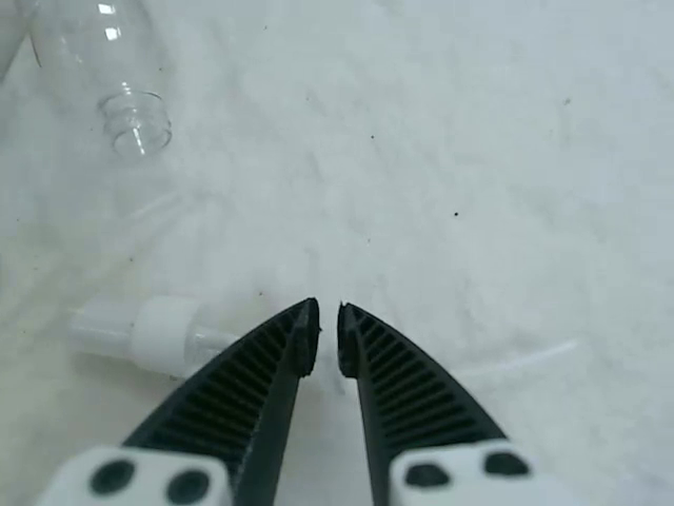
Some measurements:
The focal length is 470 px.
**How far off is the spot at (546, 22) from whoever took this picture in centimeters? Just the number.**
17.0

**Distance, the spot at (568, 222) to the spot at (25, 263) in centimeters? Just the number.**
18.3

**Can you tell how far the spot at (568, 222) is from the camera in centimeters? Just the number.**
15.7

